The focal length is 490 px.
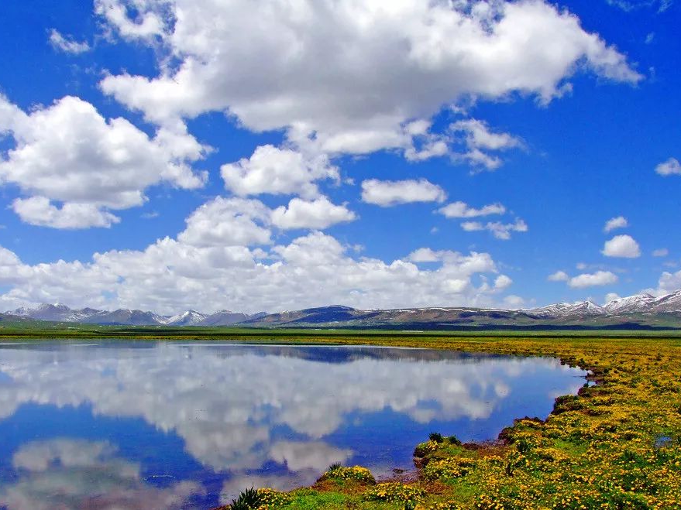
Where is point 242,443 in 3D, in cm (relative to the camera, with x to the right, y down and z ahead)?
(-764, 1471, 3833)

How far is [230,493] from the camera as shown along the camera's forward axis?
27.3 meters

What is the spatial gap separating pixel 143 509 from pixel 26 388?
51865mm

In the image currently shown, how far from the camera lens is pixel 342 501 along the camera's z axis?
24127 mm

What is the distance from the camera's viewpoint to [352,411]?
168 feet

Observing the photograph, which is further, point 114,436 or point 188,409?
point 188,409

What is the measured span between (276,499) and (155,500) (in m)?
7.41

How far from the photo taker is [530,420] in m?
42.9

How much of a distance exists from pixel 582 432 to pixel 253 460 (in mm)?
24052

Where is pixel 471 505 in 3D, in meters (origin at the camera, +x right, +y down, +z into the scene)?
(6.03, 11.58, 22.43)

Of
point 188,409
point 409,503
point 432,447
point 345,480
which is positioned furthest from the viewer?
point 188,409

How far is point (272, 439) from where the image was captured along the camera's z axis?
3929 cm

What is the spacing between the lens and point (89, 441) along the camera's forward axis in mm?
39171

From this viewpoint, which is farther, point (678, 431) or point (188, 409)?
point (188, 409)

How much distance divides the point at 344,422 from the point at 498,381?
3883cm

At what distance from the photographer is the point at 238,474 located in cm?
3084

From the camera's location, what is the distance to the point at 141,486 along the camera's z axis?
1127 inches

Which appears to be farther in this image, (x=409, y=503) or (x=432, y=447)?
(x=432, y=447)

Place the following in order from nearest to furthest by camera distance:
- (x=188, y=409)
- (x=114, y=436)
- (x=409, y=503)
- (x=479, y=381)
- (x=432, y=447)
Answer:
(x=409, y=503), (x=432, y=447), (x=114, y=436), (x=188, y=409), (x=479, y=381)

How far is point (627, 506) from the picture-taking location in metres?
20.8

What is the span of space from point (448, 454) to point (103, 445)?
26.0m

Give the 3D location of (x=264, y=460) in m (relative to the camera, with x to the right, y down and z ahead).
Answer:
(-5.20, 14.16, 33.81)

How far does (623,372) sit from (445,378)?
27719 mm
